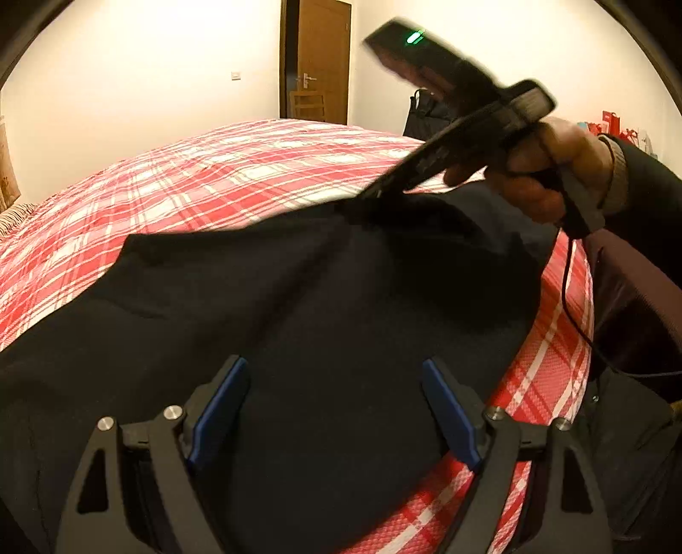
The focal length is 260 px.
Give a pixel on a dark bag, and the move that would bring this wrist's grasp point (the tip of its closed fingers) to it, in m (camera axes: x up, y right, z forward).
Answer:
(426, 114), offset (1.528, 0.791, 1.619)

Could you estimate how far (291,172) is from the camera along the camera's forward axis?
1.173ft

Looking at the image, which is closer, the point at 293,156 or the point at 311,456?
the point at 311,456

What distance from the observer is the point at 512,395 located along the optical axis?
119mm

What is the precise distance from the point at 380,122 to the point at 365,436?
9.330 ft

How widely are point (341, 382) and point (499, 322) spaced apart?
108 millimetres

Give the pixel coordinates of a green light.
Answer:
(415, 38)

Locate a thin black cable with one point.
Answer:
(564, 301)

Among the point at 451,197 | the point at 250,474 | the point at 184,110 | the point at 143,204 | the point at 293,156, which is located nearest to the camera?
the point at 250,474

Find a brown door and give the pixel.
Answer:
[323,59]

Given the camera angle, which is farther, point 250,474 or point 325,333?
point 325,333

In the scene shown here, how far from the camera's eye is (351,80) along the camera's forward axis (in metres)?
2.199

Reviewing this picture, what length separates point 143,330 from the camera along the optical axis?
120mm

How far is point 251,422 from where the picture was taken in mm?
95

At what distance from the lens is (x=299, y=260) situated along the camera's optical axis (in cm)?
16.7

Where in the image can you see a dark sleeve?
(648, 200)

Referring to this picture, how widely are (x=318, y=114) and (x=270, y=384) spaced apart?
2544 mm

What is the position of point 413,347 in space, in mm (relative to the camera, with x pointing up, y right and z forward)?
(-29, 41, 128)

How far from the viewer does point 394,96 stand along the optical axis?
1978mm

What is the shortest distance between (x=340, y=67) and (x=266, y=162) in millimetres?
2565

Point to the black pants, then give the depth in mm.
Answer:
(341,323), 137 mm

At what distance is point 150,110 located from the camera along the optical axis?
1.235 metres

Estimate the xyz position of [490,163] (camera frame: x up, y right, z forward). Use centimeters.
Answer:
(8.7, 10.7, 13.9)
